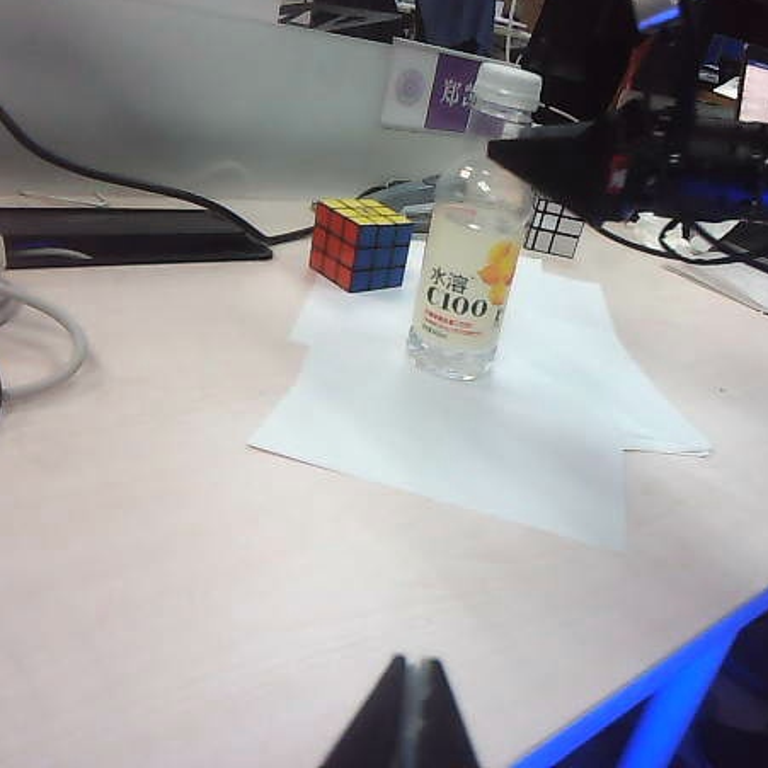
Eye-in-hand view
If the robot kept only the right half of the image, would the part of the paper near (523, 445) still be visible?
1. yes 2. no
Answer: 1
Which way does the paper near (523, 445) travel if it's shoved outward, away from the photo's middle, left or right?
1. left 2. right
Answer: 2
